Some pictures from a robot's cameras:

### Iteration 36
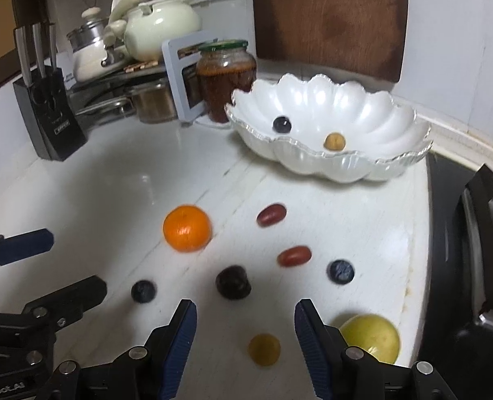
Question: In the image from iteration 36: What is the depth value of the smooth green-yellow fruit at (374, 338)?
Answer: 4.6 inches

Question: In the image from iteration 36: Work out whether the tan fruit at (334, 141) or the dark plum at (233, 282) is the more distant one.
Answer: the tan fruit


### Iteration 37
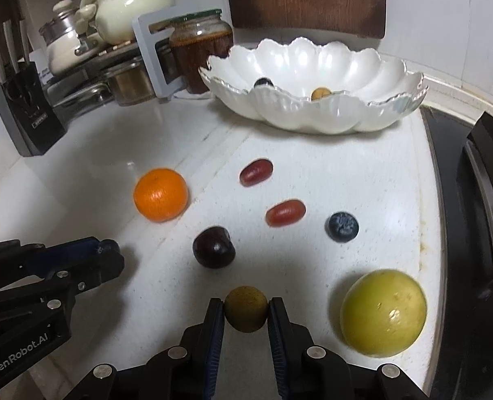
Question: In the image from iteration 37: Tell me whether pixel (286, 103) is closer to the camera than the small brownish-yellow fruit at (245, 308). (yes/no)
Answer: no


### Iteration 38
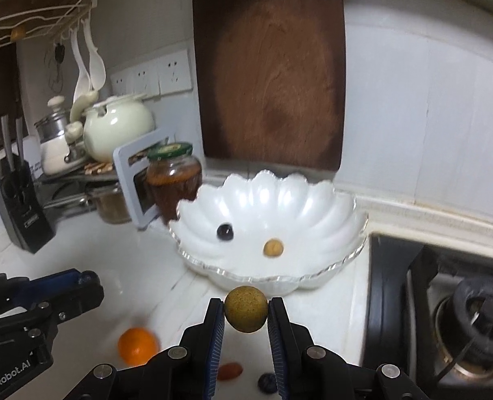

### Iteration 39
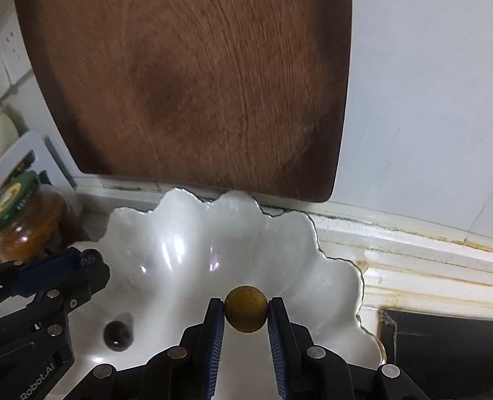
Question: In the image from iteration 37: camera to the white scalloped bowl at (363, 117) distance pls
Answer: 7.9 inches

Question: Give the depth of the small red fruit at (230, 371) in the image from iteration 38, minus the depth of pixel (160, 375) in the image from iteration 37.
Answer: 5.6 inches

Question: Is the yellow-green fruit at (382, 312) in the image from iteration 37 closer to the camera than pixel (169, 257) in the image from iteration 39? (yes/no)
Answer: yes

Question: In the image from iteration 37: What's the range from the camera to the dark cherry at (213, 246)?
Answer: 6.0 inches

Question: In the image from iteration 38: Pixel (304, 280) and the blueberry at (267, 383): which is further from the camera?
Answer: pixel (304, 280)

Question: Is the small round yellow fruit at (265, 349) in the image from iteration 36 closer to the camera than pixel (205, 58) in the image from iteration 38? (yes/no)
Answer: yes

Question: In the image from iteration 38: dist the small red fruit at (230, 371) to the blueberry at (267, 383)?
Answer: 1.5 inches

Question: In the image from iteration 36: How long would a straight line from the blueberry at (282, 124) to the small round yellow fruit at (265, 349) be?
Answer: 11.9 inches

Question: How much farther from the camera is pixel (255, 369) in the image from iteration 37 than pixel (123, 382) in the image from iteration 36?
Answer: 2.4 inches

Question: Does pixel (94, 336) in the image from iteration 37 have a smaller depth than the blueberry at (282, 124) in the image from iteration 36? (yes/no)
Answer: yes

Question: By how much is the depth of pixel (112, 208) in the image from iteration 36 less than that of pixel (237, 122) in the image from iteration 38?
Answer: 6.0 inches

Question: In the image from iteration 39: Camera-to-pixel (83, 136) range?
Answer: 8.0 inches

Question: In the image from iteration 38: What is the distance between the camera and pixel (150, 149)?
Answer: 18.5 inches

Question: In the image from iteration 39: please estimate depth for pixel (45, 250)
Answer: 7.0 inches

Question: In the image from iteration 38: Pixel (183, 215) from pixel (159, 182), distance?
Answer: 3.0 inches

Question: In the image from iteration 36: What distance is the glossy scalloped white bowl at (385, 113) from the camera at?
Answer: 14.2 inches

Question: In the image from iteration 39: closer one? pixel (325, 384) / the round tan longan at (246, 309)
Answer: pixel (325, 384)

